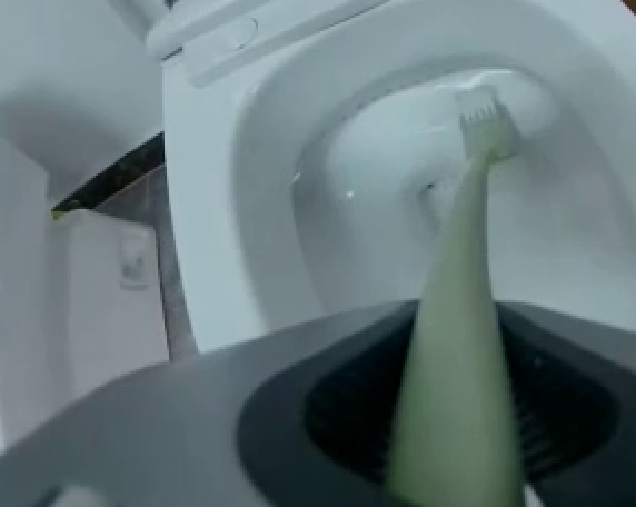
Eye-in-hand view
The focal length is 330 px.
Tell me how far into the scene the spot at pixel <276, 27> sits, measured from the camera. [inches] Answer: 8.8 inches
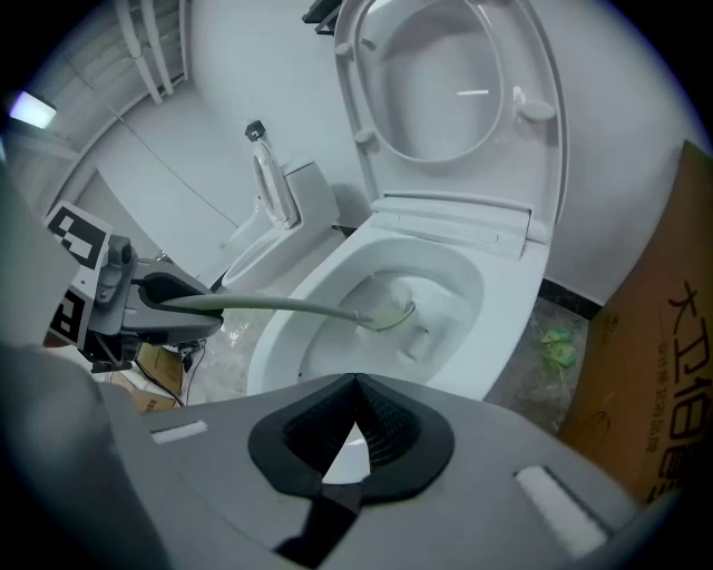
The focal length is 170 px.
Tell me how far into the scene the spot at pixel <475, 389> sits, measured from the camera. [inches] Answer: 4.8 inches
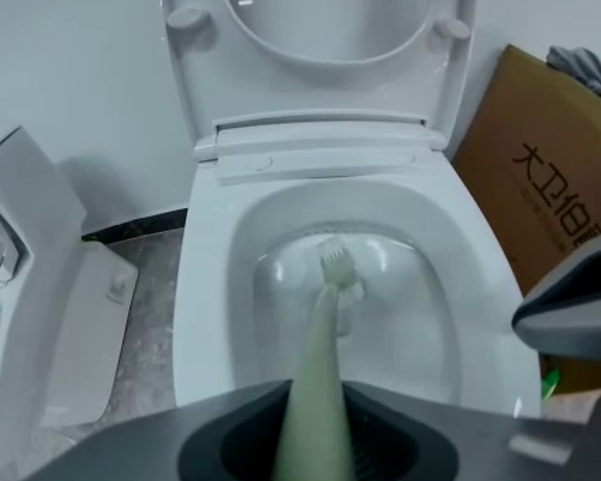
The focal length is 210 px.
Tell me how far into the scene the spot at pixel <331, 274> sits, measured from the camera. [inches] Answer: 12.0 inches
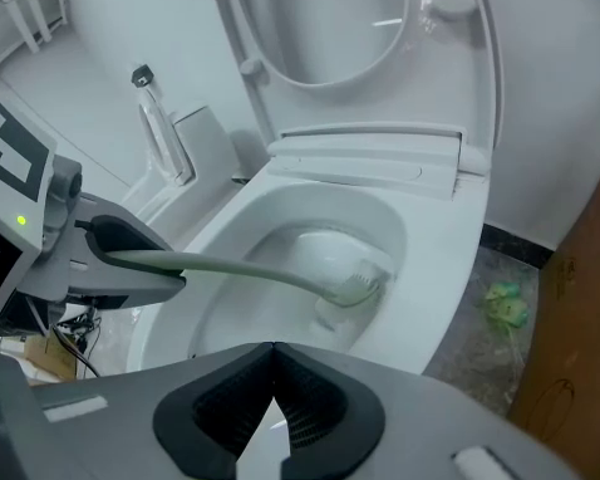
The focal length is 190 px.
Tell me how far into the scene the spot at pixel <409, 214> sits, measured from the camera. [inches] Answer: 7.4 inches
